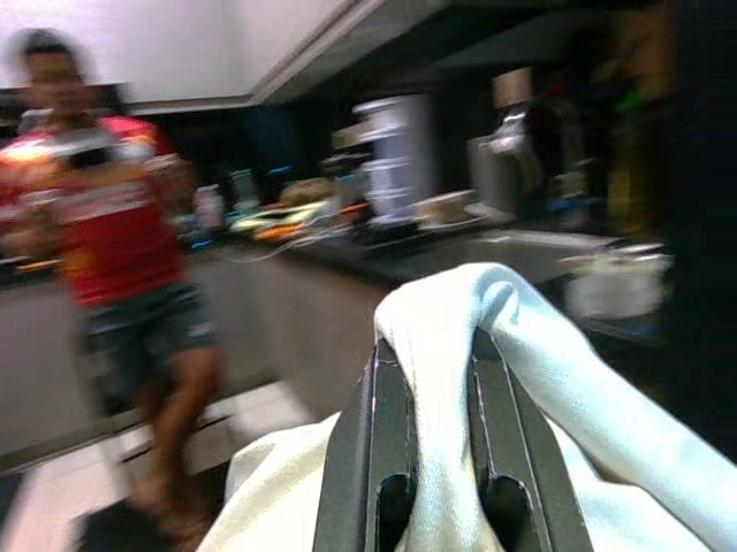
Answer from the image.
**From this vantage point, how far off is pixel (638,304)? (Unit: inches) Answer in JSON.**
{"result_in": 21}

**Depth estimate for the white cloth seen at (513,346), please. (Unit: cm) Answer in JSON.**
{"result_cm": 10}

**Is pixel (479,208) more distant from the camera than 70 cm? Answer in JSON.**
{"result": true}

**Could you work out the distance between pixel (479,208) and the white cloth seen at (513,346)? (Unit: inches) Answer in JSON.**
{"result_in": 43}

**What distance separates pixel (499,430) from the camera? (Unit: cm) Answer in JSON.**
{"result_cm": 7}

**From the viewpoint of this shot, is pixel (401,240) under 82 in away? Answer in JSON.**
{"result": true}

